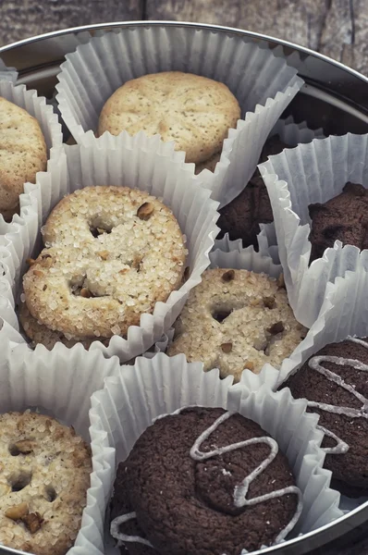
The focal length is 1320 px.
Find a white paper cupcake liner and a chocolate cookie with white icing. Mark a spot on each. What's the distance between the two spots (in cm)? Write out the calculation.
White paper cupcake liner: pixel (209, 390), depth ≈ 35.6 cm
Chocolate cookie with white icing: pixel (203, 487), depth ≈ 33.2 cm
Offset across the image ≈ 2.2 cm
Depth offset = 35.6 - 33.2 = 2.4 cm
Straight-line distance = sqrt(offset across the image^2 + depth offset^2) = sqrt(2.2^2 + 2.4^2) = 3.3 cm
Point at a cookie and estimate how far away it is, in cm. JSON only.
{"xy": [104, 263], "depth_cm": 37.9}
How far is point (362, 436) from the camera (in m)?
0.349
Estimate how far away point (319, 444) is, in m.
0.337
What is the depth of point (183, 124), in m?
0.412
